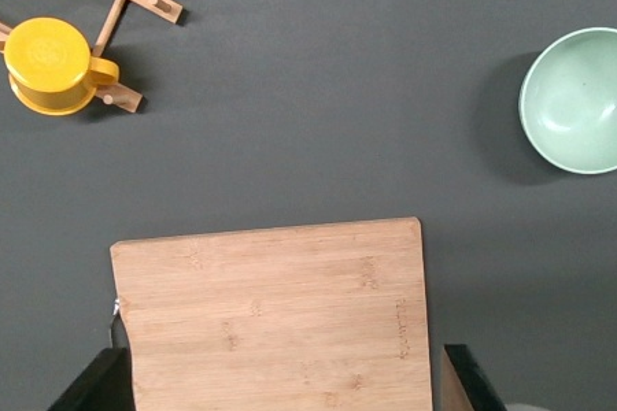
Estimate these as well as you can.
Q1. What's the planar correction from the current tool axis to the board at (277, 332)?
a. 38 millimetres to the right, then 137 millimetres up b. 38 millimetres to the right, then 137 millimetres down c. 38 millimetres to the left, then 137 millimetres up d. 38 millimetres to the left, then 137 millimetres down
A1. d

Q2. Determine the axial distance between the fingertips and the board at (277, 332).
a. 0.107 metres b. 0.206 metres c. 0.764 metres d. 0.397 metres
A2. d

